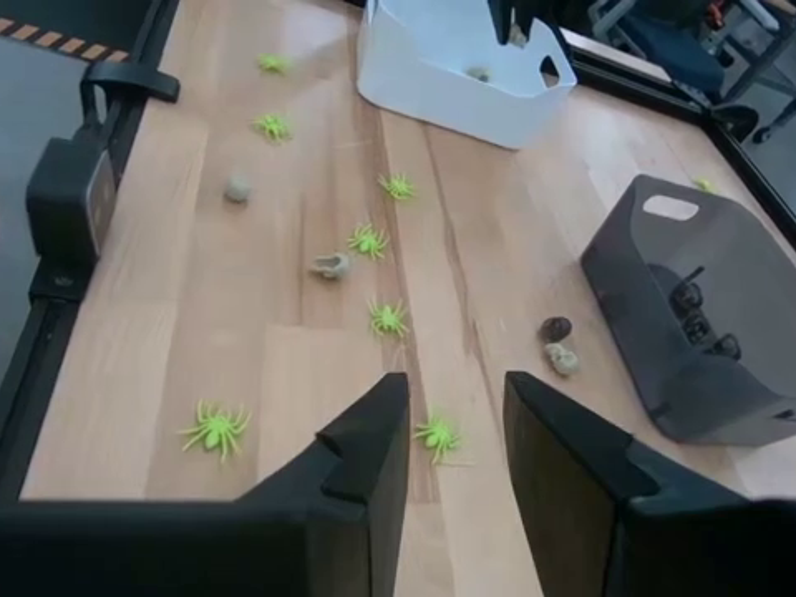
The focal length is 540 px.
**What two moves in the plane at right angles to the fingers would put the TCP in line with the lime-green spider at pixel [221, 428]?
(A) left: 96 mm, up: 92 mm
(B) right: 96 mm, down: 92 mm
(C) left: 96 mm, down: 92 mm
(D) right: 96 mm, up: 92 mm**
C

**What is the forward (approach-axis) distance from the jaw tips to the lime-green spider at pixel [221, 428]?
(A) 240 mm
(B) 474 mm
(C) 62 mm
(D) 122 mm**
D

